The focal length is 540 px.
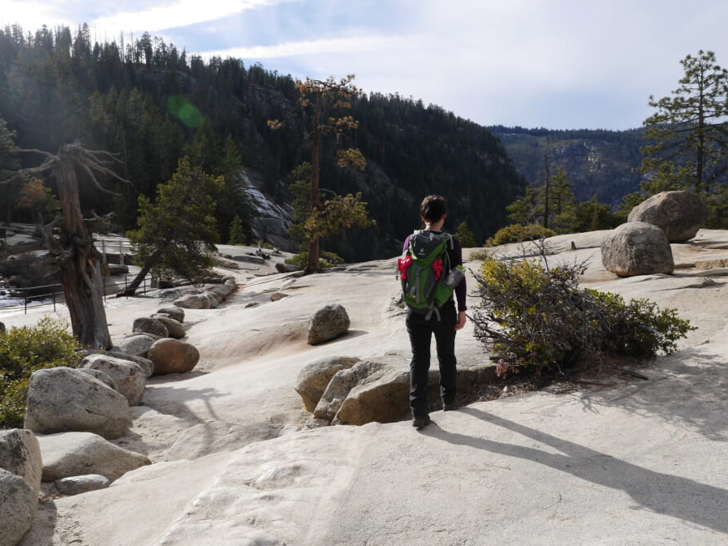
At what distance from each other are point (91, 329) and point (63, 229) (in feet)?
7.78

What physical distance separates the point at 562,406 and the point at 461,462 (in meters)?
1.51

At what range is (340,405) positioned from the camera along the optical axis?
6.32 meters

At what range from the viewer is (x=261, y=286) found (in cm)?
2496

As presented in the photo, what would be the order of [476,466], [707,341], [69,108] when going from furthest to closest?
[69,108], [707,341], [476,466]

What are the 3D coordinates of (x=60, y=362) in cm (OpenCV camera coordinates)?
(-494, 146, 892)

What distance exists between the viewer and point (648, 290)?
997 cm

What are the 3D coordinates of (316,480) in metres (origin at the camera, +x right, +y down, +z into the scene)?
(-0.32, 1.42, 3.66)

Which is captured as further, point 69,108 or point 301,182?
point 69,108

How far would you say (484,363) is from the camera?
20.3ft

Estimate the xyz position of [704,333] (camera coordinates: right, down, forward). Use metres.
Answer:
(4.58, 0.81, 7.04)

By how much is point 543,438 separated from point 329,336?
25.6ft

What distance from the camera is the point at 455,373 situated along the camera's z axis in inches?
199

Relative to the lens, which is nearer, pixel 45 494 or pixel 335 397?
pixel 45 494

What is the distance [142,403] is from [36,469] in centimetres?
485

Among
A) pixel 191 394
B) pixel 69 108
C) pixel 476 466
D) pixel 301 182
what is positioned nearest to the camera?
pixel 476 466

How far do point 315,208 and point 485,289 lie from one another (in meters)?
19.0

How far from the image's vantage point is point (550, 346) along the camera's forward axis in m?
5.48

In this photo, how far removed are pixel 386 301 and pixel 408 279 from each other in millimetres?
10076

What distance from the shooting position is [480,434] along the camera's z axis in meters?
4.34

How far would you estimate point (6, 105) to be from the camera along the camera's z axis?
225ft

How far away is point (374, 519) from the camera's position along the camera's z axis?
3.09 meters

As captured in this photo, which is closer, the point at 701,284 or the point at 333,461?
the point at 333,461
